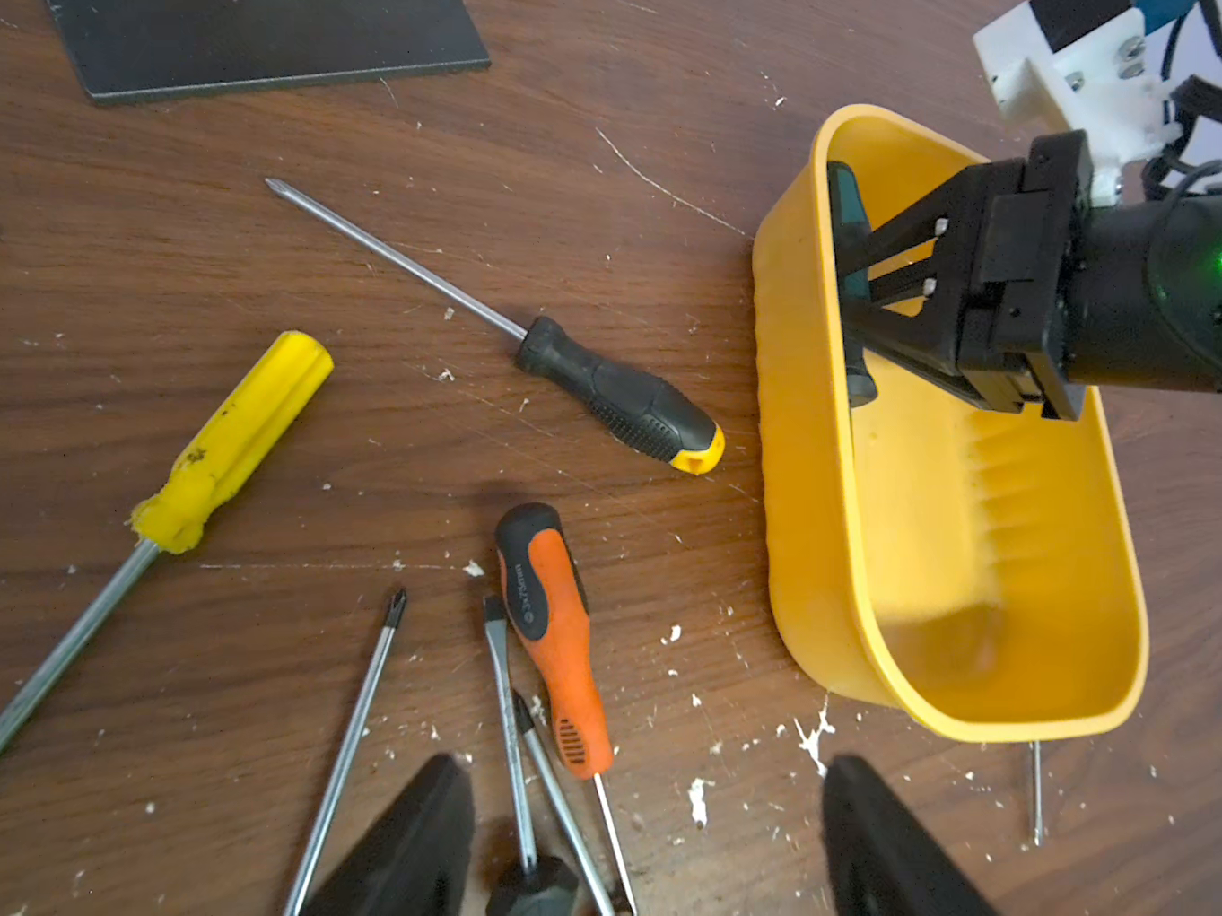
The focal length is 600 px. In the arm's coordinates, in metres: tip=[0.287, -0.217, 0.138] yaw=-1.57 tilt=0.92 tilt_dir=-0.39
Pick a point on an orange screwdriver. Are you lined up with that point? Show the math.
Orange screwdriver: pixel (540, 573)
Where the gripper would land if lowered straight down: (473, 712)
Error right in the picture ≈ 0.012 m
Error up in the picture ≈ 0.039 m
Picture right, in the arm's axes = (cos(yaw), sin(yaw)) = (cos(-1.57), sin(-1.57)) = (0.001, -1.000)
Picture up, in the arm's axes = (-sin(yaw), cos(yaw)) = (1.000, 0.001)
Move = error right * picture right + error up * picture up = 0.012 * (0.001, -1.000) + 0.039 * (1.000, 0.001) = (0.039, -0.012) m
New position = tip + move = (0.287, -0.217) + (0.039, -0.012) = (0.326, -0.229) m
Distance to move = sqrt(0.039^2 + (-0.012)^2) = 0.041 m
Lined up (within 0.02 m)? 0.041 >= 0.02, so no
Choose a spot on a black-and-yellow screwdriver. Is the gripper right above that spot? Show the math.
Black-and-yellow screwdriver: pixel (659, 424)
Where the gripper would land if lowered straight down: (473, 712)
Error right in the picture ≈ 0.056 m
Error up in the picture ≈ 0.093 m
Picture right, in the arm's axes = (cos(yaw), sin(yaw)) = (cos(-1.57), sin(-1.57)) = (0.001, -1.000)
Picture up, in the arm's axes = (-sin(yaw), cos(yaw)) = (1.000, 0.001)
Move = error right * picture right + error up * picture up = 0.056 * (0.001, -1.000) + 0.093 * (1.000, 0.001) = (0.093, -0.056) m
New position = tip + move = (0.287, -0.217) + (0.093, -0.056) = (0.380, -0.273) m
Distance to move = sqrt(0.093^2 + (-0.056)^2) = 0.109 m
Lined up (within 0.02 m)? 0.109 >= 0.02, so no
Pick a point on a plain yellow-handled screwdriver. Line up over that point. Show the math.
Plain yellow-handled screwdriver: pixel (222, 454)
Where the gripper would land if lowered straight down: (473, 712)
Error right in the picture ≈ -0.081 m
Error up in the picture ≈ 0.066 m
Picture right, in the arm's axes = (cos(yaw), sin(yaw)) = (cos(-1.57), sin(-1.57)) = (0.001, -1.000)
Picture up, in the arm's axes = (-sin(yaw), cos(yaw)) = (1.000, 0.001)
Move = error right * picture right + error up * picture up = -0.081 * (0.001, -1.000) + 0.066 * (1.000, 0.001) = (0.066, 0.081) m
New position = tip + move = (0.287, -0.217) + (0.066, 0.081) = (0.353, -0.136) m
Distance to move = sqrt(0.066^2 + 0.081^2) = 0.104 m
Lined up before the move (within 0.02 m)? 0.104 >= 0.02, so no
